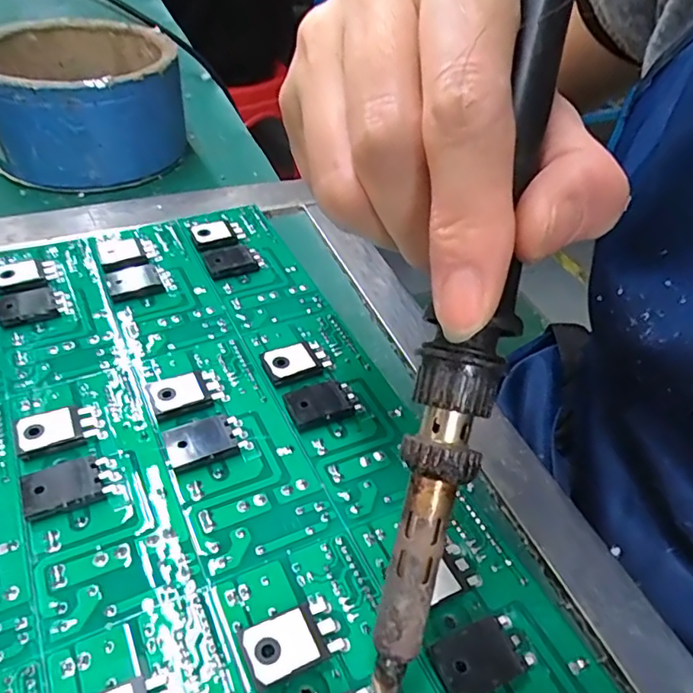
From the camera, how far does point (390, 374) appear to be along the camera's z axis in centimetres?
25.5

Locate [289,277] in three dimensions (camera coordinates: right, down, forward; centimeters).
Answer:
(-2.7, -3.1, 25.8)

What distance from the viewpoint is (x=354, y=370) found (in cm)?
21.9

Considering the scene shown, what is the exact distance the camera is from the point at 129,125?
32.1 cm

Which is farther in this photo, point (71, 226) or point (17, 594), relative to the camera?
point (71, 226)

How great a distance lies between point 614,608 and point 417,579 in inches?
3.62

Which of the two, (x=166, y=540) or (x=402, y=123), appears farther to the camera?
(x=166, y=540)

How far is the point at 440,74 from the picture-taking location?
0.380ft

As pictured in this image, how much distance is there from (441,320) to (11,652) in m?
0.14

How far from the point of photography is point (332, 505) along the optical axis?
0.17 metres

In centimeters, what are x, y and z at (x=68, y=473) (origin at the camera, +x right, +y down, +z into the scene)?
(-8.6, 3.9, 16.5)

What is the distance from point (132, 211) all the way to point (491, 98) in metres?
0.26

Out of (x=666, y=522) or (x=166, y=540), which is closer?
(x=166, y=540)

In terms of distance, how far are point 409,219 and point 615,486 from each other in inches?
6.92

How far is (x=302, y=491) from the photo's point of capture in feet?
0.58

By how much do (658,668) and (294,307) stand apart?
180 millimetres

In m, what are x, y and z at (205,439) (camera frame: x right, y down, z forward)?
(-0.047, 0.031, 0.180)

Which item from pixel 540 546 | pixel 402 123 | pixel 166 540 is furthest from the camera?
pixel 540 546

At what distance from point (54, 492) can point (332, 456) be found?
0.290 feet

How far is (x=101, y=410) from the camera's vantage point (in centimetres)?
19.0

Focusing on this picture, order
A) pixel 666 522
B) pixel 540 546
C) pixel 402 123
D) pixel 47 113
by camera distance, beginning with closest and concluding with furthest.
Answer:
pixel 402 123 < pixel 540 546 < pixel 666 522 < pixel 47 113

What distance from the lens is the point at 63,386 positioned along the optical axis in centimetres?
19.6

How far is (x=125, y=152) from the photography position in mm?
327
